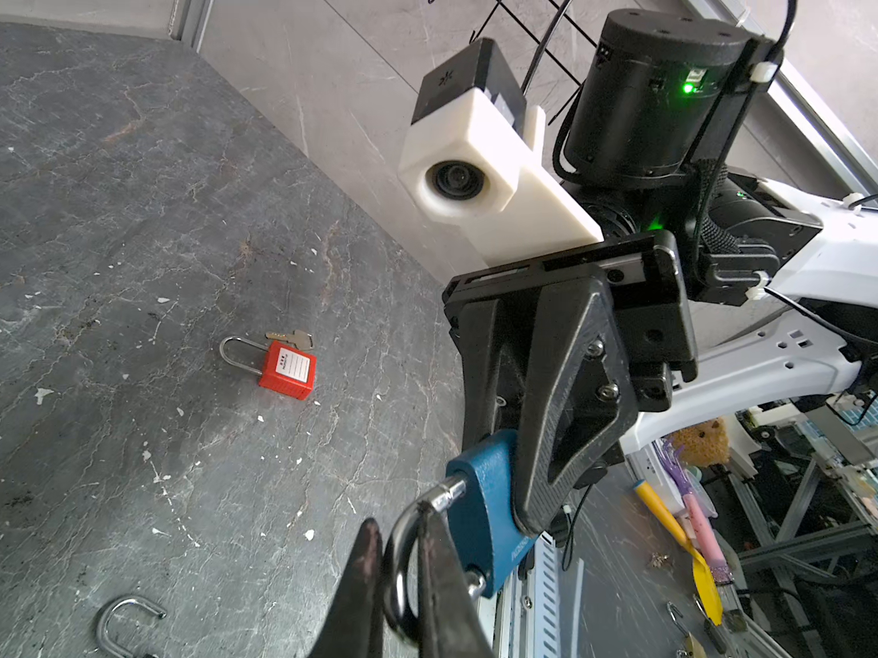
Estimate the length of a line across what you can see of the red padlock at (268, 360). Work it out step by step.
Physical size ≈ 4.1 cm
Edge pixels: (259, 384), (276, 340)
Size in pixels = √((276 − 259)² + (384 − 340)²) = 47 px
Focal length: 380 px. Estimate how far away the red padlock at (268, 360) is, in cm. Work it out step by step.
Distance from the camera = focal length × physical size ÷ size in pixels = 380 × 4.1 ÷ 47 = 33.1 cm
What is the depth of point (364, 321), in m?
0.494
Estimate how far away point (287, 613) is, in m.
0.263
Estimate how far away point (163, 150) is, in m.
0.446
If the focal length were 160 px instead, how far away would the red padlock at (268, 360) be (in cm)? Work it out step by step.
Distance from the camera = focal length × physical size ÷ size in pixels = 160 × 4.1 ÷ 47 = 14.0 cm
